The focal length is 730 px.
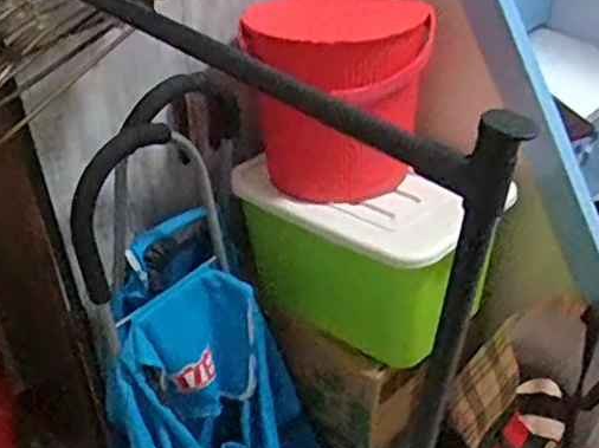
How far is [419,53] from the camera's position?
1.02 metres

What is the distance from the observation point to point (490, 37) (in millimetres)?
1096

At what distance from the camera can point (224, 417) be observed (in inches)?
44.77

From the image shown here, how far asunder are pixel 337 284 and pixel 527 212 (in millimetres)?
316

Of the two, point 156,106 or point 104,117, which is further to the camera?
point 104,117

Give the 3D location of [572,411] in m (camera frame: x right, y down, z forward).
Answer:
(0.425, 0.294, 1.141)

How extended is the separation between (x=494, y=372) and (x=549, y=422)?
0.447ft

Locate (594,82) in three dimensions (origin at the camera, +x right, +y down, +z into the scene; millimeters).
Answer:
(606, -290, 1548)

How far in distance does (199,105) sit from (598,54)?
84.5 cm

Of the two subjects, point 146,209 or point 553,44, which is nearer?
point 146,209

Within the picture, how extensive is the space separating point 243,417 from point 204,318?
17.7 cm

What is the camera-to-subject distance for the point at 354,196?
3.587ft

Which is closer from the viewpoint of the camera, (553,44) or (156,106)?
(156,106)

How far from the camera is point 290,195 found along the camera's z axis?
113.0 cm

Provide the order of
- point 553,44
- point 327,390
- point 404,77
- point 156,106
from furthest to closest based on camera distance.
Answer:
point 553,44
point 327,390
point 404,77
point 156,106

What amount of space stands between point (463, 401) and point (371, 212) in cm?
35.5

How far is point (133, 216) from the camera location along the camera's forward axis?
3.921 ft

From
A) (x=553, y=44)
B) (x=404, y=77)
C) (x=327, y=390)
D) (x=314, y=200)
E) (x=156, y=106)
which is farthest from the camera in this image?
(x=553, y=44)

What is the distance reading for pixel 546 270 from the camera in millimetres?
1190

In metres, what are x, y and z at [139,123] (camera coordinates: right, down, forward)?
(-0.200, -0.125, 0.918)

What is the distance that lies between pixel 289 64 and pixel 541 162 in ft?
1.30

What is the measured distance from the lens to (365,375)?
1211 mm

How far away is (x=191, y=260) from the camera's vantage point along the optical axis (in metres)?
1.14
